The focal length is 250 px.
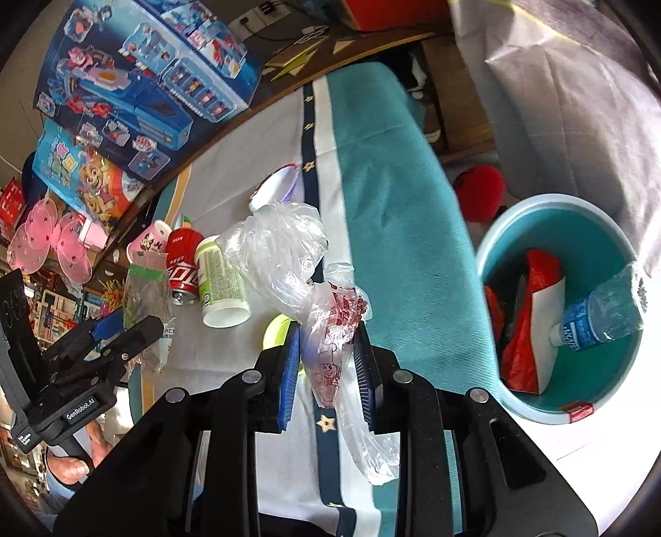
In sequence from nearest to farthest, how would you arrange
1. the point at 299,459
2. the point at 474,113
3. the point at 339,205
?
the point at 299,459 → the point at 339,205 → the point at 474,113

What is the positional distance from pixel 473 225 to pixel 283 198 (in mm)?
540

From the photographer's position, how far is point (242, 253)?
0.411 ft

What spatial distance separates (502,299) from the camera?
30.0 centimetres

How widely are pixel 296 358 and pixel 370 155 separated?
0.736 feet

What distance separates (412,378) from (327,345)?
0.051 meters

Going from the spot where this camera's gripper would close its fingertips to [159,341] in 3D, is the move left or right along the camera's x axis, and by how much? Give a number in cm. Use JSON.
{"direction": "left", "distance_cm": 12.8}

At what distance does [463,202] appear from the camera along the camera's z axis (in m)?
0.569

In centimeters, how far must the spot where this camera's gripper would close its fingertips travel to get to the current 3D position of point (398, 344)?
7.4

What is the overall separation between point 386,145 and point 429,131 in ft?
1.211

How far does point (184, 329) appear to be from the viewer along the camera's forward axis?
0.309m

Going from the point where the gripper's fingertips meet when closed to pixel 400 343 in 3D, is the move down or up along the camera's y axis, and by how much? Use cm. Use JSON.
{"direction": "down", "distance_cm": 2.1}

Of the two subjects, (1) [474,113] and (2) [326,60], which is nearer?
(2) [326,60]

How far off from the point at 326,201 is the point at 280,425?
0.743 feet

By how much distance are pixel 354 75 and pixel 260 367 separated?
441 mm

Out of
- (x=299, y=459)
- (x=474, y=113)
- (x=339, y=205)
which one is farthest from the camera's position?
(x=474, y=113)

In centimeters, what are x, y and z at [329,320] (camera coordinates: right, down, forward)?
(0.1, 2.5, 11.6)

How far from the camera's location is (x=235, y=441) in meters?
0.048

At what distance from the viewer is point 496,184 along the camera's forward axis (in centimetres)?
50.6

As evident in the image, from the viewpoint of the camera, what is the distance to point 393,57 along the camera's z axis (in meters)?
0.372

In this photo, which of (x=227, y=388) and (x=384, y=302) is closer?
(x=227, y=388)

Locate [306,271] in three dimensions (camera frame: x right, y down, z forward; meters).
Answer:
(-0.010, 0.002, 0.124)

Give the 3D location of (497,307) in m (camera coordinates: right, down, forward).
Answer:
(0.236, 0.057, 0.292)

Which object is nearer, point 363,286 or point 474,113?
point 363,286

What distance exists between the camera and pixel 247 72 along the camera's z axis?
17.29 inches

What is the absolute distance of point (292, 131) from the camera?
344 millimetres

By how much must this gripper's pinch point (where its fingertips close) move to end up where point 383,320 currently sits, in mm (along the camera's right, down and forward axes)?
(42, 5, 60)
